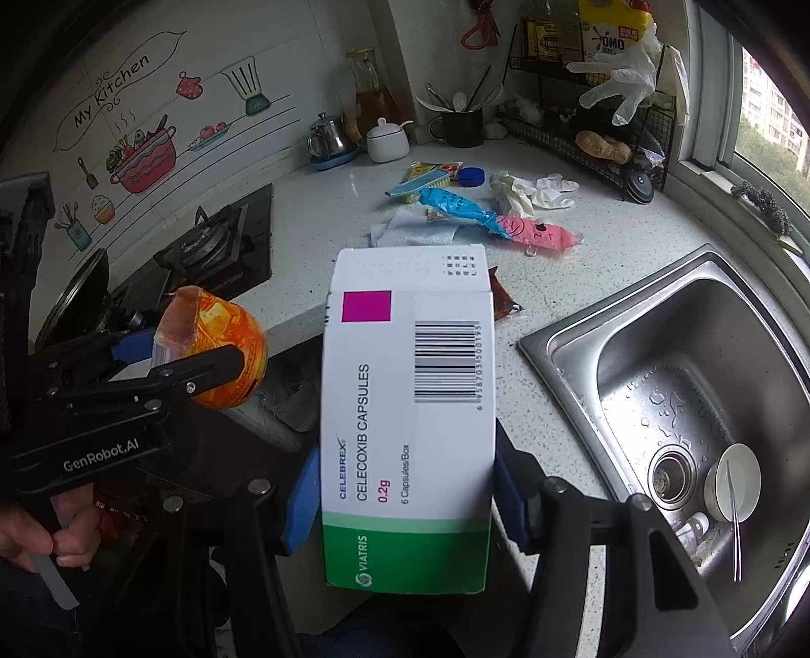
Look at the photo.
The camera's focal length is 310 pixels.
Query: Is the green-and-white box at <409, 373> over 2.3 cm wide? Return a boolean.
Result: True
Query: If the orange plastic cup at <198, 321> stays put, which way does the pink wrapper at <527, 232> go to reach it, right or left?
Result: Left.
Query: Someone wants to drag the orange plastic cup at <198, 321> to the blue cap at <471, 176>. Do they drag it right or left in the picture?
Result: Right.
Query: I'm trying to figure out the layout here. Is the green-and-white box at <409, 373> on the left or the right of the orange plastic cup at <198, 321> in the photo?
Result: Right.
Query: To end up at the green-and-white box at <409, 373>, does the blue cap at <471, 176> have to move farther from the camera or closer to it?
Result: Closer.
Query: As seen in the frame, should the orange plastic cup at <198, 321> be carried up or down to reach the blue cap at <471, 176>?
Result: Up.
